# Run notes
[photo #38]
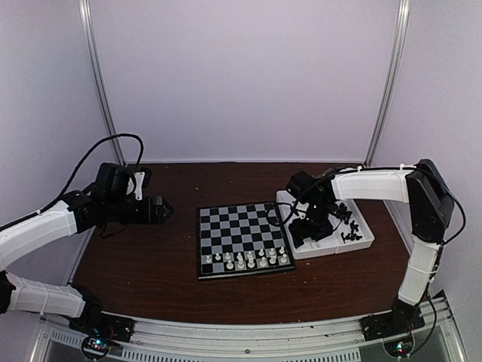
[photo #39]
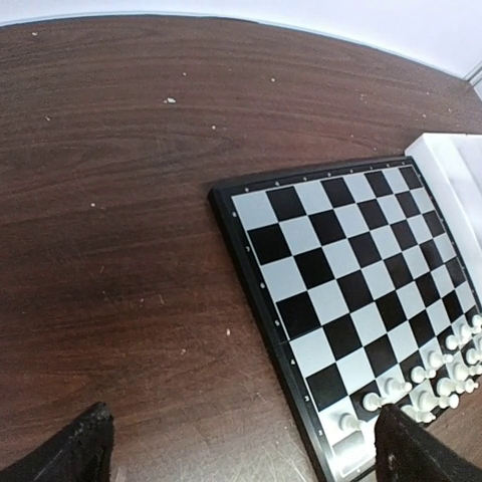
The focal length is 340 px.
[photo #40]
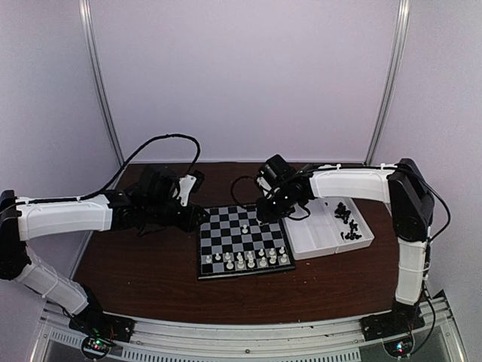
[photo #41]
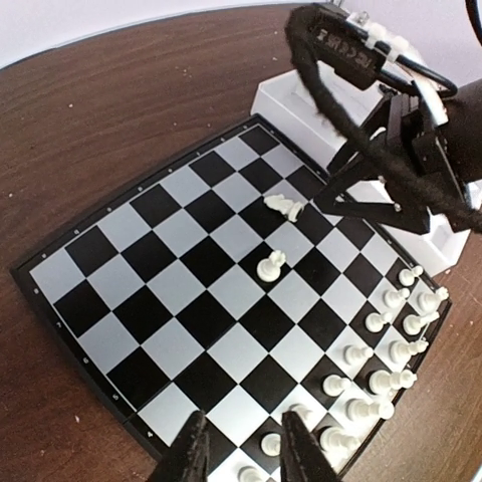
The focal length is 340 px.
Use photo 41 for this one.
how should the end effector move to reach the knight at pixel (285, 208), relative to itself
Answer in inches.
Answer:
Should be 1 in right, 0 in up and 8 in forward.
